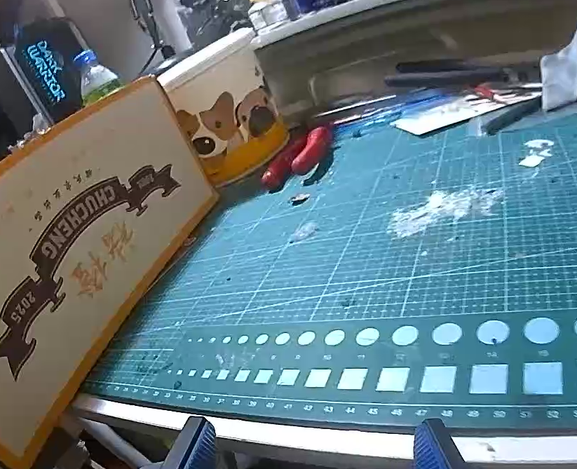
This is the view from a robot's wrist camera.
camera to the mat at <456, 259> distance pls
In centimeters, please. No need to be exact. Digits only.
21

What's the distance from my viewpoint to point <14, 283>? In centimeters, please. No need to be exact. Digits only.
23

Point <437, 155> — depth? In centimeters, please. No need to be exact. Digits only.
33

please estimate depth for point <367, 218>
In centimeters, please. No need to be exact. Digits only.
29

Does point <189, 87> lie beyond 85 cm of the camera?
no

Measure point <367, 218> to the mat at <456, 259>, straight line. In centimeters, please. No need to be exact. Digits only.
9

